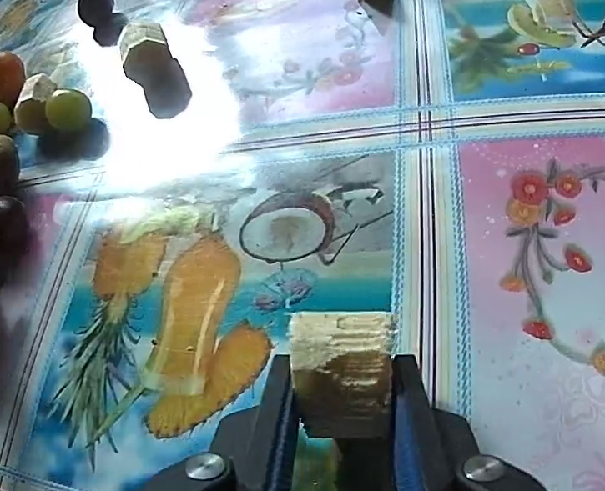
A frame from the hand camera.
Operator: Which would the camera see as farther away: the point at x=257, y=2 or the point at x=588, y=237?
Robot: The point at x=257, y=2 is more distant.
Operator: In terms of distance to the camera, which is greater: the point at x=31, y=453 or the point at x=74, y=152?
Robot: The point at x=74, y=152 is further away.
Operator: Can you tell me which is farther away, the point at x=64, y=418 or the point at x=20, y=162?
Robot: I'd go with the point at x=20, y=162.
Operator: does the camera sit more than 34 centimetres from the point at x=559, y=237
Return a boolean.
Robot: False
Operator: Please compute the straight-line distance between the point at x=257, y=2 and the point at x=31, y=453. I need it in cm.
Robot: I get 24.9 centimetres.
